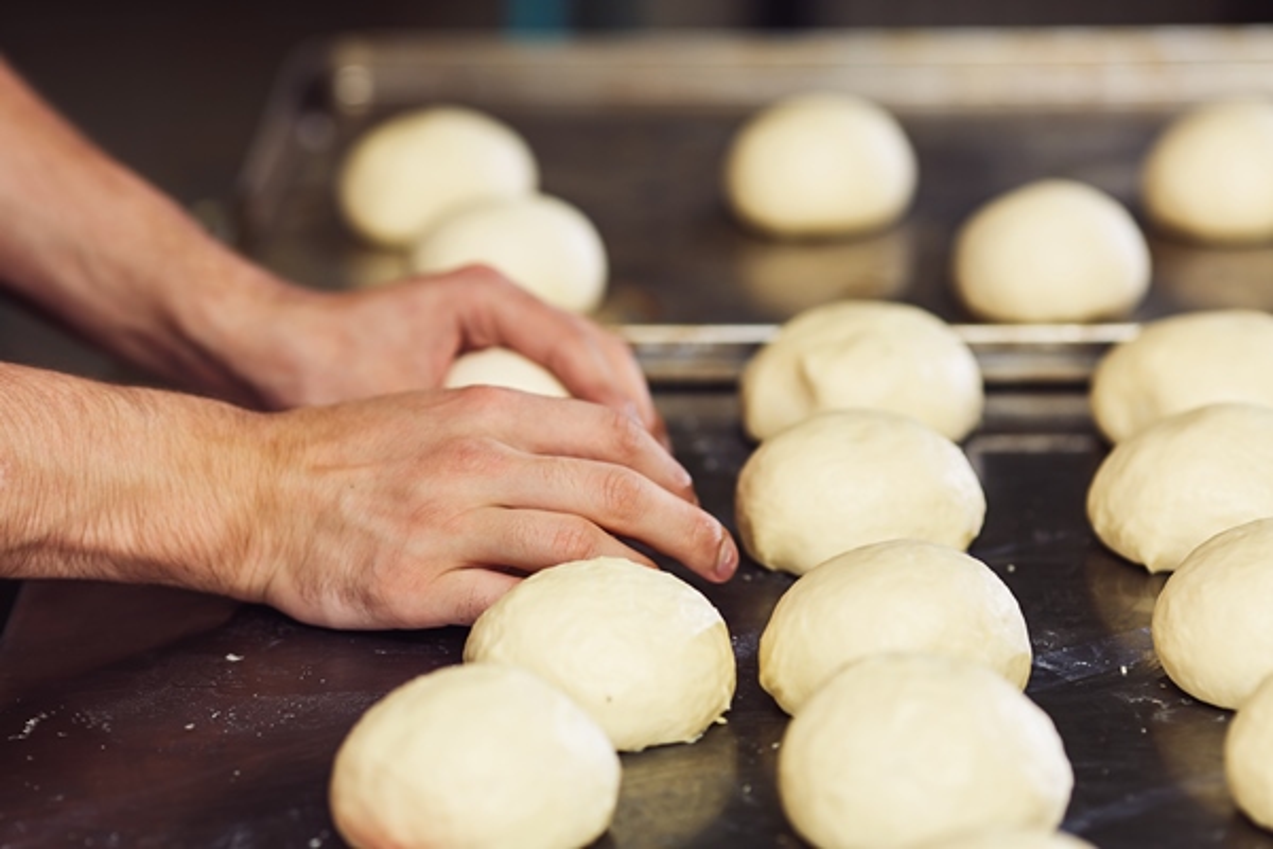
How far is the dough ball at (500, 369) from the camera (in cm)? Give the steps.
Edges: (444, 381), (569, 392)
Real size ≈ 4.5 cm
Size in pixels = √((569 - 444)² + (392 - 381)²) = 125 px
Focal length ≈ 3300 px
Distance from the camera = focal length · real size / size in pixels = 3300 · 4.5 / 125 = 118.8 cm
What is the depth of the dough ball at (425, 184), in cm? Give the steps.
Edges: (343, 217), (524, 140)
Real size ≈ 8.7 cm
Size in pixels = √((524 - 343)² + (217 - 140)²) = 197 px
Distance from the camera = focal length · real size / size in pixels = 3300 · 8.7 / 197 = 145.7 cm
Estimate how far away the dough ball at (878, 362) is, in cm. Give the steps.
Edges: (741, 381), (982, 379)
Real size ≈ 8.8 cm
Size in pixels = √((982 - 741)² + (381 - 379)²) = 241 px
Distance from the camera = focal length · real size / size in pixels = 3300 · 8.8 / 241 = 120.5 cm
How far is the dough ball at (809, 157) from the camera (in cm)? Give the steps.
Edges: (725, 165), (917, 165)
Real size ≈ 8.4 cm
Size in pixels = 917 - 725 = 192 px
Distance from the camera = focal length · real size / size in pixels = 3300 · 8.4 / 192 = 144.4 cm
